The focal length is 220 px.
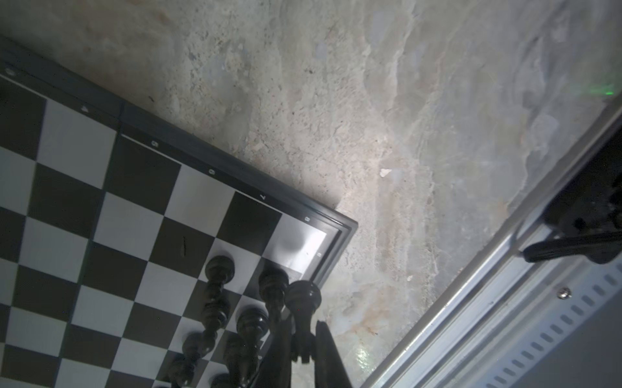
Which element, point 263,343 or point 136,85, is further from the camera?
point 263,343

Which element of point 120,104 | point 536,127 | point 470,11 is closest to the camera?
point 120,104

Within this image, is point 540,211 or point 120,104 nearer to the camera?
point 120,104

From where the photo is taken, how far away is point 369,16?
0.367 feet

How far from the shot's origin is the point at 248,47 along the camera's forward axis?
111 mm

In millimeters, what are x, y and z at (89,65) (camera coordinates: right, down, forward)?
(-103, -65, 106)

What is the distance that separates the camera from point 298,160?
13.1 centimetres

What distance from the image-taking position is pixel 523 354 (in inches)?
7.86

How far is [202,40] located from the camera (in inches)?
4.26

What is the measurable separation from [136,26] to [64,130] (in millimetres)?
56

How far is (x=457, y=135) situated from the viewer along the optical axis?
5.38 inches

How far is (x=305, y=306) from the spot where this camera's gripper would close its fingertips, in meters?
0.010

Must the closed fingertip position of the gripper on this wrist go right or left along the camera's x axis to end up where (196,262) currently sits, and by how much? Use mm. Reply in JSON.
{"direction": "left", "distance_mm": 58}

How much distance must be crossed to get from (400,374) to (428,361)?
1.08 inches

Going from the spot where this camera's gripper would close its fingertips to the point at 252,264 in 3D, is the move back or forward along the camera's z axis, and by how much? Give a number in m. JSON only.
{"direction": "forward", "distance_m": 0.033}

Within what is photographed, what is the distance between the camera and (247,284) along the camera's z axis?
0.428 ft

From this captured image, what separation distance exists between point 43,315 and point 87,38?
142 mm

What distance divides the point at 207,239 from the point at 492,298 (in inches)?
8.90

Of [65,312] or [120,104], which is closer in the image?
[120,104]

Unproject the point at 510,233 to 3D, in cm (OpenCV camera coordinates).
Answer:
(15.7, 1.9, 16.2)

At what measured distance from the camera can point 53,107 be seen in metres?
0.093

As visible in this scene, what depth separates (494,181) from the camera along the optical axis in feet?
0.490

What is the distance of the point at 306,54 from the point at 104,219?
13.1cm

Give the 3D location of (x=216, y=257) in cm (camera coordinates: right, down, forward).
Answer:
(-4.7, 2.6, 12.1)

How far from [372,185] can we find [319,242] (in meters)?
0.050

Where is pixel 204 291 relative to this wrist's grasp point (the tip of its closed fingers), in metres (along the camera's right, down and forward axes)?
(-0.056, -0.004, 0.034)

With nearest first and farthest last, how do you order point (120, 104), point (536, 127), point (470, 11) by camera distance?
point (120, 104)
point (470, 11)
point (536, 127)
